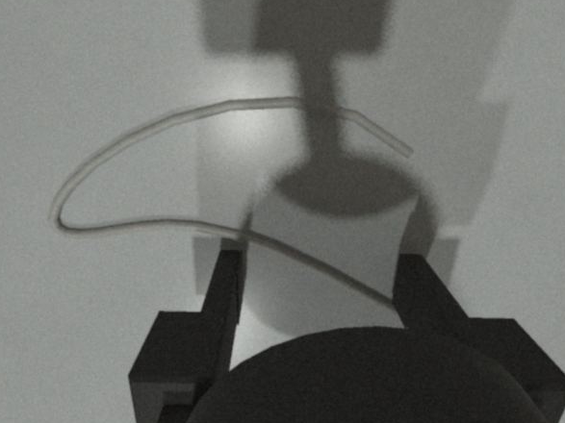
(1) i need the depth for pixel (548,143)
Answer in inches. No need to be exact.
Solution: 5 in
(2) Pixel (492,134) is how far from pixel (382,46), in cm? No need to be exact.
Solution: 5 cm
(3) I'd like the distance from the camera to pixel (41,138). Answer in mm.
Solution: 127 mm
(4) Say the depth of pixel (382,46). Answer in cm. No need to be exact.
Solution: 12 cm
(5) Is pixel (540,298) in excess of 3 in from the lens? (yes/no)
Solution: Yes
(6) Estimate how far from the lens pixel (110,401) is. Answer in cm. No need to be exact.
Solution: 17 cm
